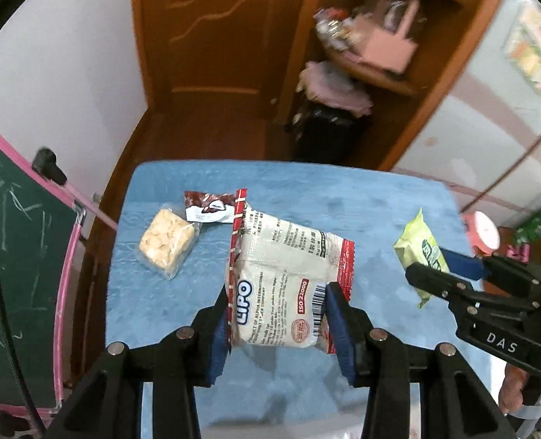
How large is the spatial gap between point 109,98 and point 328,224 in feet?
3.82

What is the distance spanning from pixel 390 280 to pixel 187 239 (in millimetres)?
300

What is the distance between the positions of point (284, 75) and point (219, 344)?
1416 mm

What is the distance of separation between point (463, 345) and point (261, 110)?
152.0 cm

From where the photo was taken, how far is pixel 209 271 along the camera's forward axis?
300mm

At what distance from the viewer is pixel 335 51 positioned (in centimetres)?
66.4

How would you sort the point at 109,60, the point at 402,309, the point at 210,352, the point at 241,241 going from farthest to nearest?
the point at 109,60
the point at 402,309
the point at 241,241
the point at 210,352

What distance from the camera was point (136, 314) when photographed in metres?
0.26

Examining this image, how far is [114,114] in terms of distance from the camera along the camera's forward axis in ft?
3.06

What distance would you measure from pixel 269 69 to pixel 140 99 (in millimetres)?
795

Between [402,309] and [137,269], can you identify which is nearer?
[137,269]

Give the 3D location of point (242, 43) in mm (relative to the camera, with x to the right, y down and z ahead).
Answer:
(-156, -929, 1002)

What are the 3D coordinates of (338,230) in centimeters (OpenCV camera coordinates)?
(10.4, 1.6, 35.7)

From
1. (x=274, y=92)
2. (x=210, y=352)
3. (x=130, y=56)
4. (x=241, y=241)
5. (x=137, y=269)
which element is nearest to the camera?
(x=210, y=352)

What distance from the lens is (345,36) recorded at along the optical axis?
741mm

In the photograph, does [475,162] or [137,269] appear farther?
[475,162]

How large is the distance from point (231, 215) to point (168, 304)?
0.15 metres

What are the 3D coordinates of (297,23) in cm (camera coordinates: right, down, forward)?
(12.3, -98.2, 88.9)

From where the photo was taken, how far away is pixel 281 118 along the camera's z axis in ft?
4.70

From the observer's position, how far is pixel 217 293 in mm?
288

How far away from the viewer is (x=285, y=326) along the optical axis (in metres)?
0.10

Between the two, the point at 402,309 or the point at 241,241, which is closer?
the point at 241,241

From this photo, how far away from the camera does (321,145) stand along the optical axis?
110.8cm
